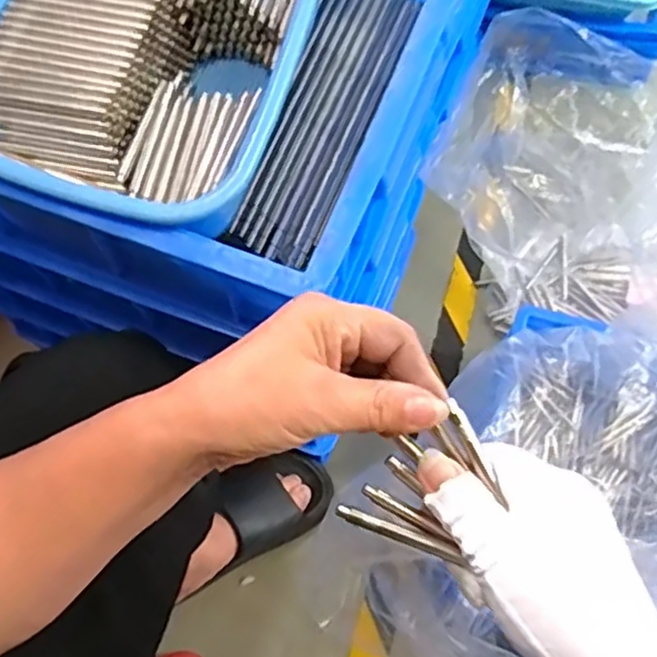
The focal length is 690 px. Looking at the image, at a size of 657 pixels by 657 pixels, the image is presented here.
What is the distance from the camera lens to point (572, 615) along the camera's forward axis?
269 mm

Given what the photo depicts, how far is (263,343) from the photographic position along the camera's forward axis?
30.8 centimetres

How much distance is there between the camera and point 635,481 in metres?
0.646

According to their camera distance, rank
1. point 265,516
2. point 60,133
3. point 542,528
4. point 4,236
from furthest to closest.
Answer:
point 265,516, point 4,236, point 60,133, point 542,528

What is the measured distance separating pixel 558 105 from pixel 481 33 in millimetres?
164

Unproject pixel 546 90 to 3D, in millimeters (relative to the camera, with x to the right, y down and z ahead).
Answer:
(305, -335, 1023)

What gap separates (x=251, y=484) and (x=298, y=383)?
1.557 ft

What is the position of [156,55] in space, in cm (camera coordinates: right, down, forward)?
(-11.5, -17.9, 45.8)

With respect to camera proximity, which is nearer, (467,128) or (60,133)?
(60,133)

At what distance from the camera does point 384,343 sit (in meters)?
0.314

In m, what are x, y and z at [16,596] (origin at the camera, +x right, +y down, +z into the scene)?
(-0.148, 0.127, 0.309)

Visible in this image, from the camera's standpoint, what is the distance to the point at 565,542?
291 millimetres

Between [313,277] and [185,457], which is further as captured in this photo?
[313,277]

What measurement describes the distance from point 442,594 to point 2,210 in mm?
544

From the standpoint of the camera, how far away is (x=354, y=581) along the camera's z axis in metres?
0.761

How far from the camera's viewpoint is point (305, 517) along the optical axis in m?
0.766

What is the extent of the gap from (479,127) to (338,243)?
0.626 metres

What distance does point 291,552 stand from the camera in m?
0.781

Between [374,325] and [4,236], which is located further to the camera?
[4,236]

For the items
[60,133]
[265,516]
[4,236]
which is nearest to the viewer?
[60,133]

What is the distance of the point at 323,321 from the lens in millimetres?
306

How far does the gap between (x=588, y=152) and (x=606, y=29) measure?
0.157m

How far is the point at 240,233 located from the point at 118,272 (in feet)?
0.324
